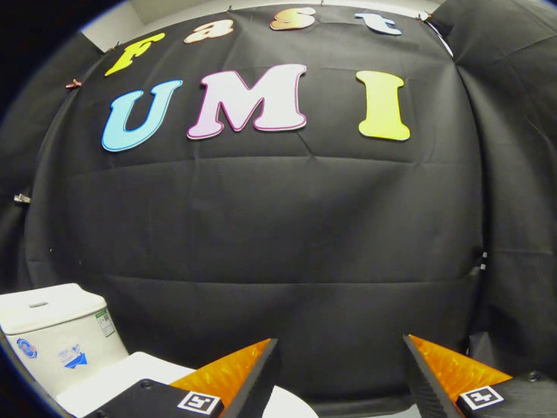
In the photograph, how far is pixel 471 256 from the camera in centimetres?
57.1

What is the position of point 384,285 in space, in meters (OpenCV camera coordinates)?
(0.276, 0.233, 0.588)

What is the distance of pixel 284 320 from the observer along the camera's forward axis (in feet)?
1.958

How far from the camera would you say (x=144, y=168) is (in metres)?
0.699

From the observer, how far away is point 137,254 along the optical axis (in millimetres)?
654

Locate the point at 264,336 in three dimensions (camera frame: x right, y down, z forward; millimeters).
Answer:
(-57, 385, 593)

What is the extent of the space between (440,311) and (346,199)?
48.2cm

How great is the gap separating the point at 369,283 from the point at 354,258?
0.089 metres

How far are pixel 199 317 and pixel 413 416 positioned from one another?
77.2 centimetres

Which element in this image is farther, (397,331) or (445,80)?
(445,80)

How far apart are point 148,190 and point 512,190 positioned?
1064 mm

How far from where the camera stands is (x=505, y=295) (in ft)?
1.453

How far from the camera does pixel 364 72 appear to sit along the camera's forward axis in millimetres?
688

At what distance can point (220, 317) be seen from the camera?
1.998 ft

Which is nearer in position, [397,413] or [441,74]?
[397,413]

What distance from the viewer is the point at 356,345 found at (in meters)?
0.568

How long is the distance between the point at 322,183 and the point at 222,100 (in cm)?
44.6

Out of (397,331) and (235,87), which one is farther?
(235,87)

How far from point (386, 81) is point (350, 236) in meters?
0.603

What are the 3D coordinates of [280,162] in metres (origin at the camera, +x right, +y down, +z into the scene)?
(0.001, -0.144, 0.668)

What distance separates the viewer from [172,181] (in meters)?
0.685
